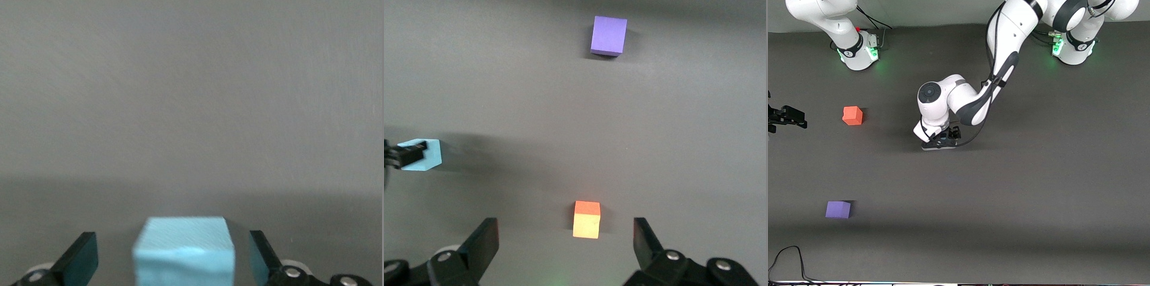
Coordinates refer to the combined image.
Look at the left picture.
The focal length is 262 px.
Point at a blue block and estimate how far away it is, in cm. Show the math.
Pixel: (185, 261)
Opposite edges: (134, 262), (235, 262)
Size in the image = 235 − 134 = 101 px
True size ≈ 5.8 cm
Distance from the camera = focal length × true size ÷ size in the image = 262 × 5.8 ÷ 101 = 15.0 cm
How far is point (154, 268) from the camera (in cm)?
14.7
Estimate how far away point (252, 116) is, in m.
0.18
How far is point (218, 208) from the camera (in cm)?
19.2
